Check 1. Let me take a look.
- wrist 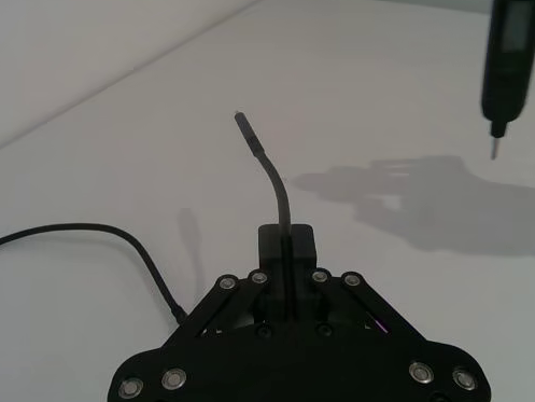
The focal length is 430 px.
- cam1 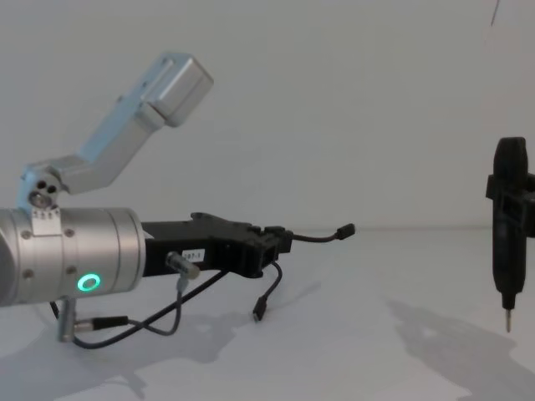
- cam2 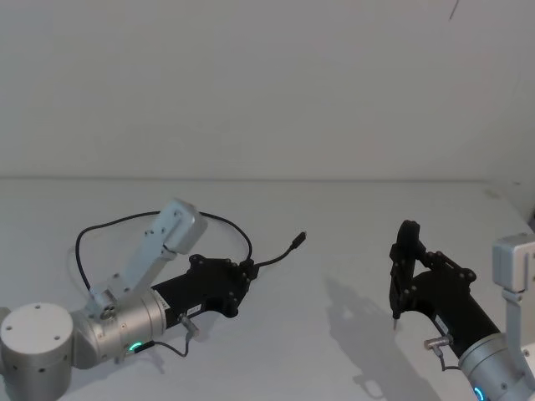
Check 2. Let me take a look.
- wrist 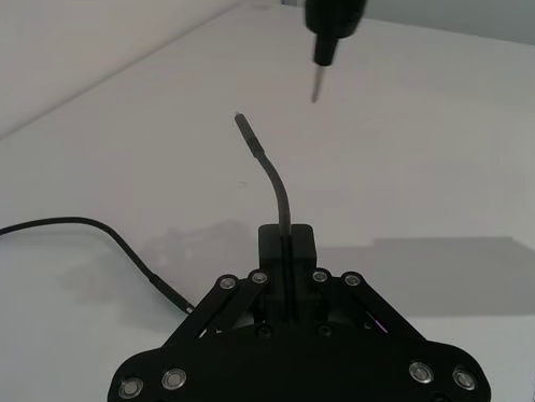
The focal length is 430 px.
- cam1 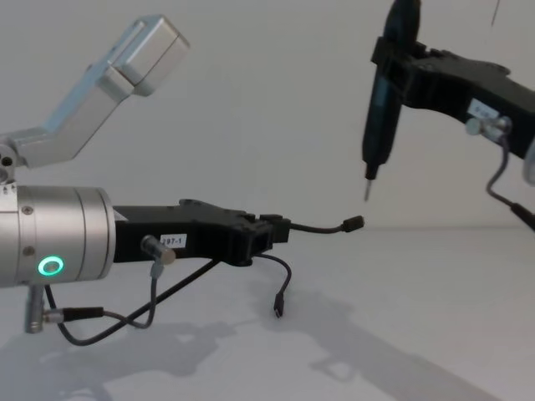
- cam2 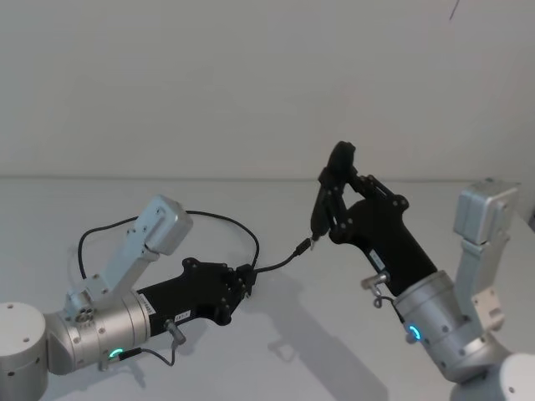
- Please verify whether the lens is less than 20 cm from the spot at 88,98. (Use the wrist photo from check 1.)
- no
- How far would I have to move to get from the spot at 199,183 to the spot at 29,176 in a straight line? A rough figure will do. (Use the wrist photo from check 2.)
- 17 cm
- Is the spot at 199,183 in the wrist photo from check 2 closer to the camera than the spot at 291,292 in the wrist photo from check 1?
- no
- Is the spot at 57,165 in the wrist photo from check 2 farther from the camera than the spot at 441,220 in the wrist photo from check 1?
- yes
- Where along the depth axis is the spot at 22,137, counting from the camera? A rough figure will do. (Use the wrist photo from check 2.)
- 45 cm
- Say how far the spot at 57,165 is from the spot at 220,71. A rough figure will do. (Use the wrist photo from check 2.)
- 25 cm
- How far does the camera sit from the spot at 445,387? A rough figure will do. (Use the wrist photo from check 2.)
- 10 cm
